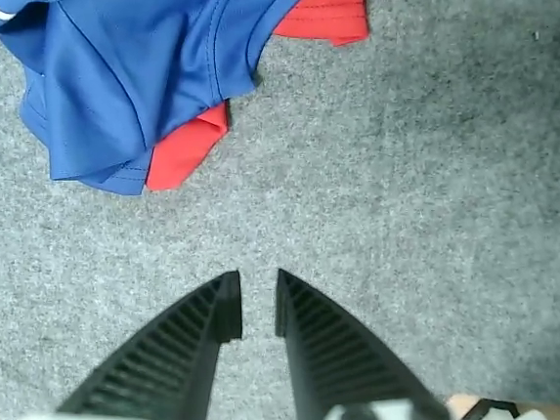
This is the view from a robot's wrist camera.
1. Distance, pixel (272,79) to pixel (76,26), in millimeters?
103 millimeters
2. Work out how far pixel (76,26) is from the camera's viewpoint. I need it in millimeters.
195 millimeters
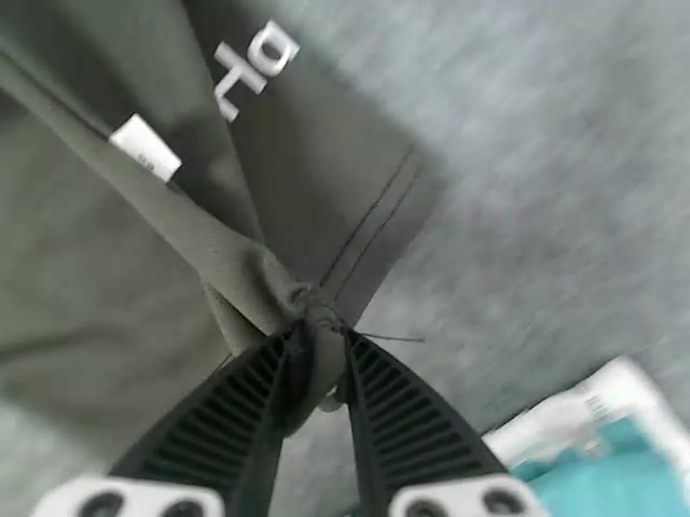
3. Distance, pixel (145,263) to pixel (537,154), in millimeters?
161 millimeters
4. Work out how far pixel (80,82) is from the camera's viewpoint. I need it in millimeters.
150 millimeters
